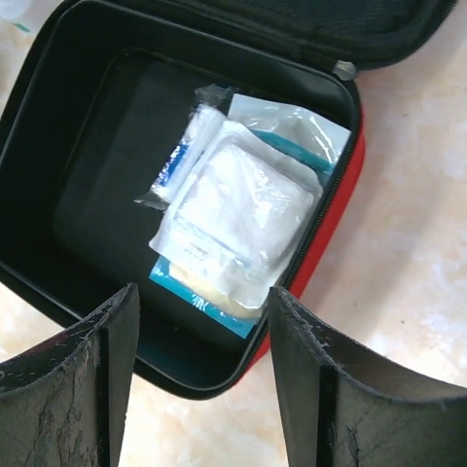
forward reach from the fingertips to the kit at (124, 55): 0.294 meters
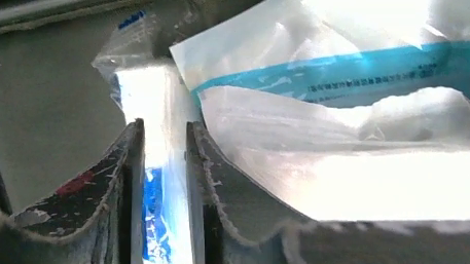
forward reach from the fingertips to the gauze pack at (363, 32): 0.014 meters
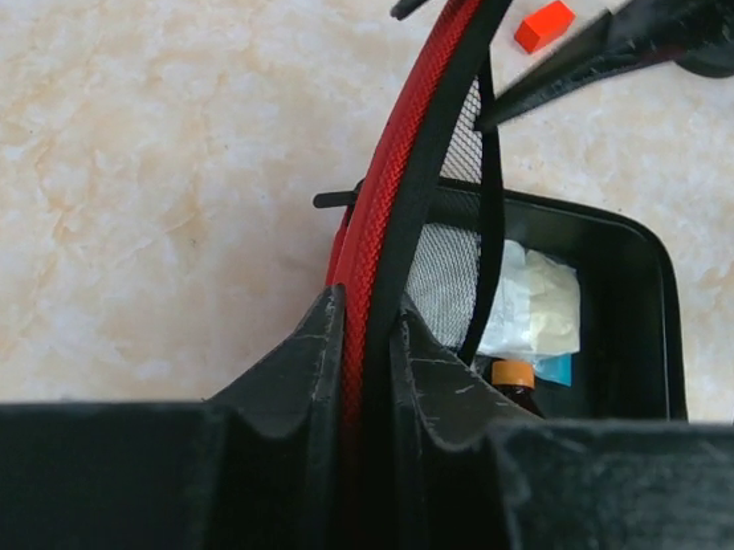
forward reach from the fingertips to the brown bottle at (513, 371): 0.102 meters
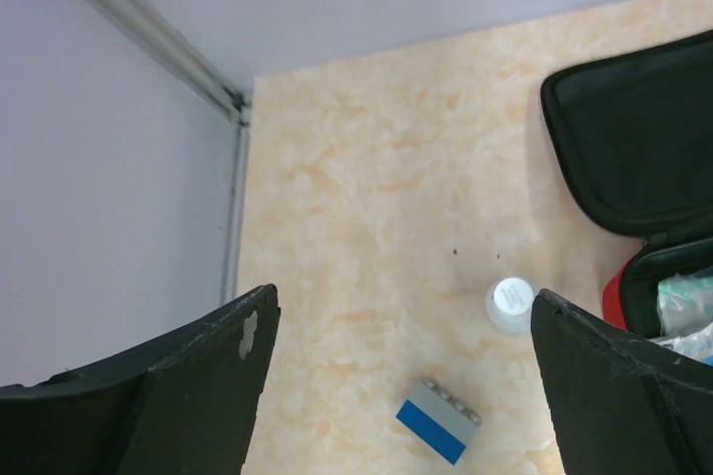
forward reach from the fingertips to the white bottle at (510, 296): 0.097 meters
